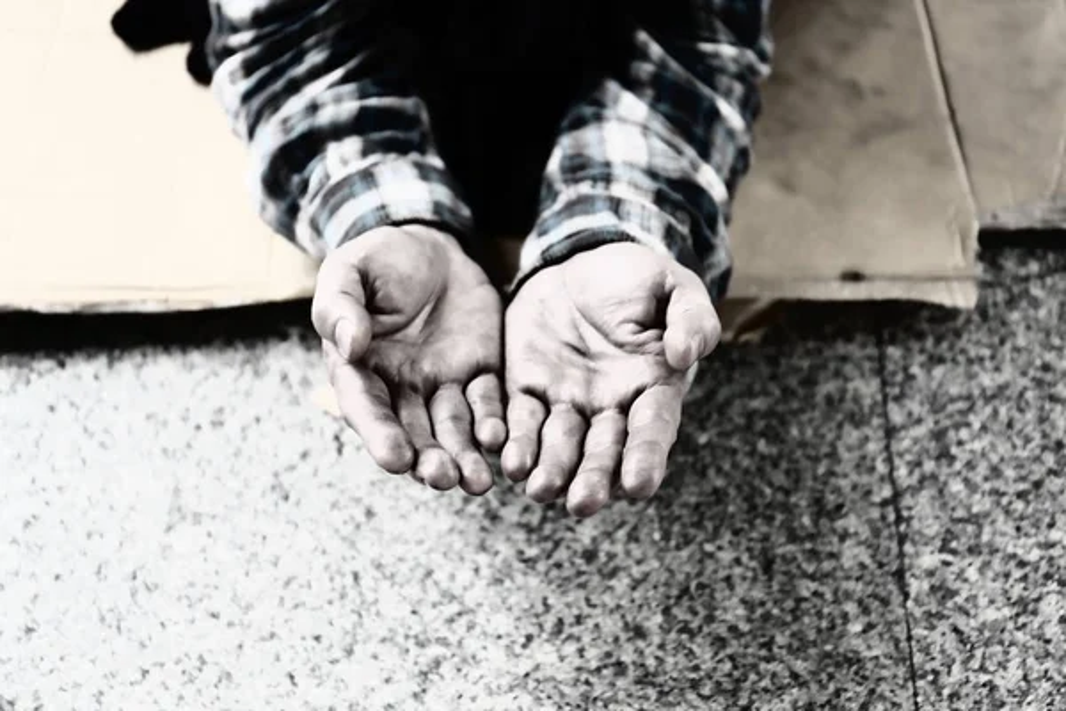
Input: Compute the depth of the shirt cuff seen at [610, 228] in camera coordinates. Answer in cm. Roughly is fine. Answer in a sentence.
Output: Along the camera's viewing axis, the shirt cuff seen at [610, 228] is 117 cm out.
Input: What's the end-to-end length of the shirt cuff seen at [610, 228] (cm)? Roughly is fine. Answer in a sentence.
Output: Physically, the shirt cuff seen at [610, 228] is about 13 cm in length.
